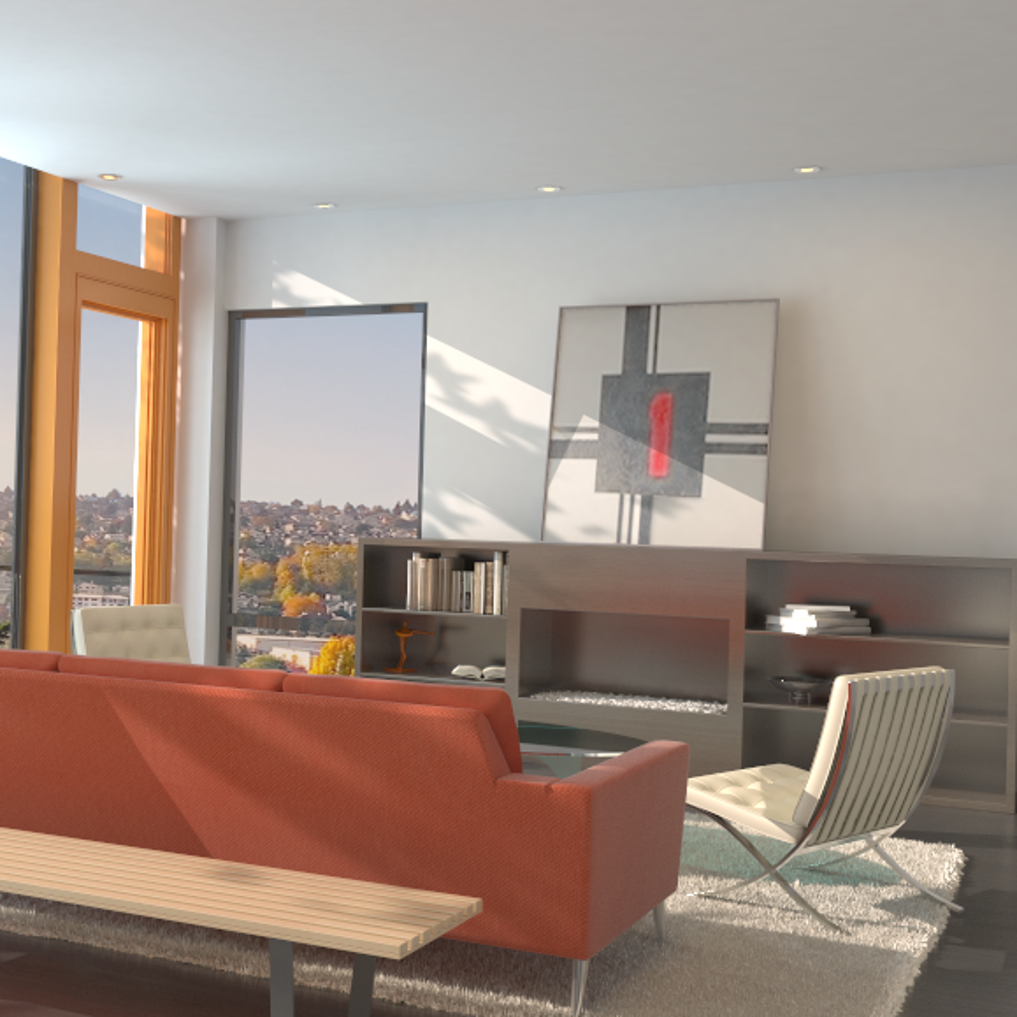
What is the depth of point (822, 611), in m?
7.766
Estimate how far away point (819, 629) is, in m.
7.756
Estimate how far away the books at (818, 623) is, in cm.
777.5
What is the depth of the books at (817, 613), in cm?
777.6
